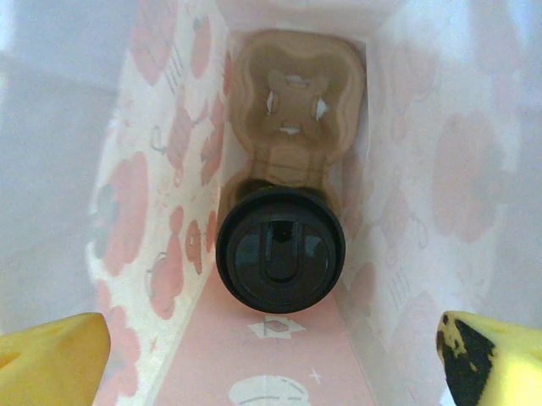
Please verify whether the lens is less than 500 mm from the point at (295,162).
yes
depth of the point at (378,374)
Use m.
The depth is 0.176 m.
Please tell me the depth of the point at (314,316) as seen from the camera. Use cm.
The depth is 23.9 cm.
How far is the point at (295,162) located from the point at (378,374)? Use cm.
I'd say 17.1 cm.
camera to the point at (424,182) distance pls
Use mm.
Somewhere near 170 mm.
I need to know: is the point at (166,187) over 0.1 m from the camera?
yes
